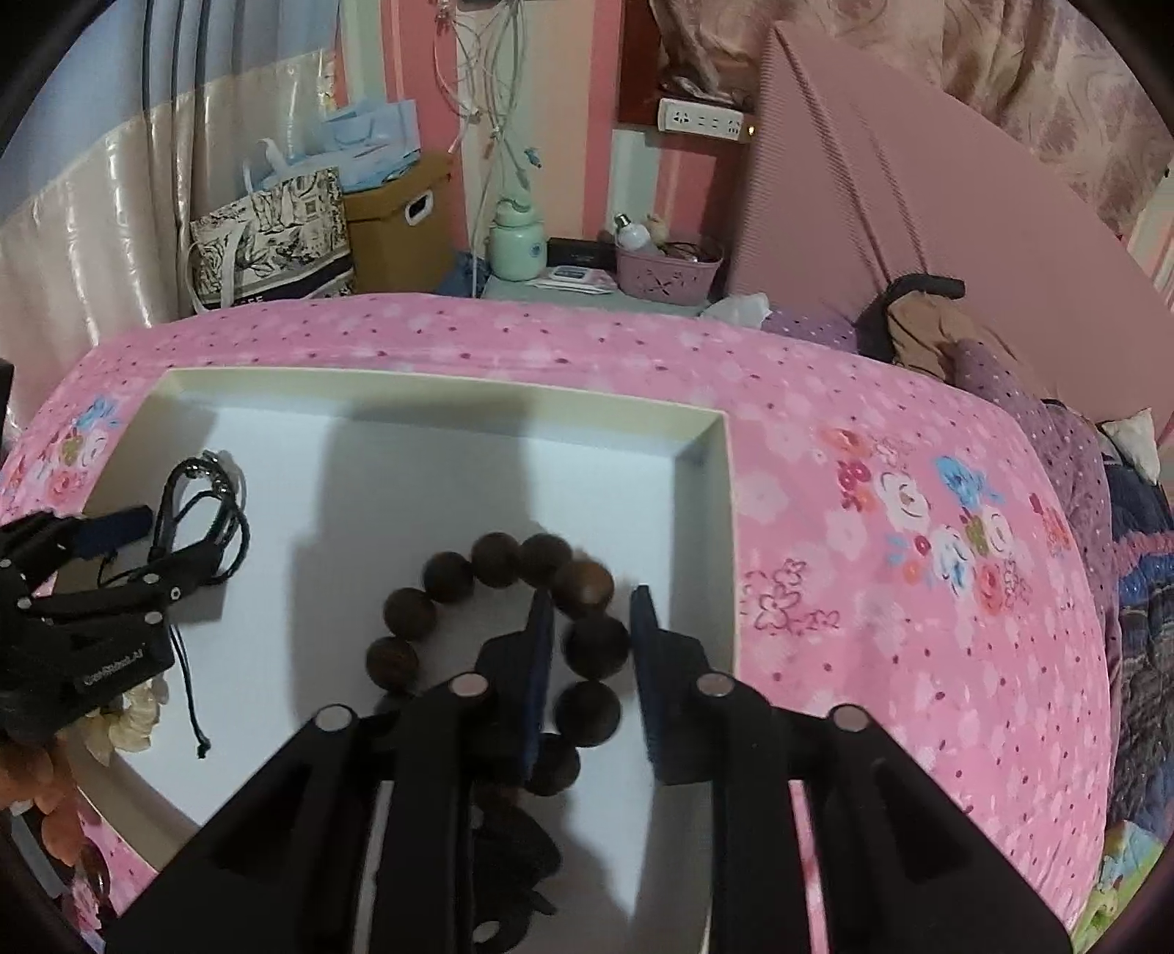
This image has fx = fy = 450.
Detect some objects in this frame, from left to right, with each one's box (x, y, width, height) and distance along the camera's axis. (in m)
- white shallow box: [73, 368, 663, 586]; 0.189 m
- black cord bracelet: [97, 451, 154, 308]; 0.162 m
- black and white bag: [186, 168, 168, 144]; 0.427 m
- light blue bag: [260, 100, 160, 93]; 0.572 m
- brown cardboard box: [343, 153, 111, 141]; 0.613 m
- pink plastic basket: [616, 242, 106, 64]; 0.758 m
- white power strip: [657, 98, 97, 44]; 0.565 m

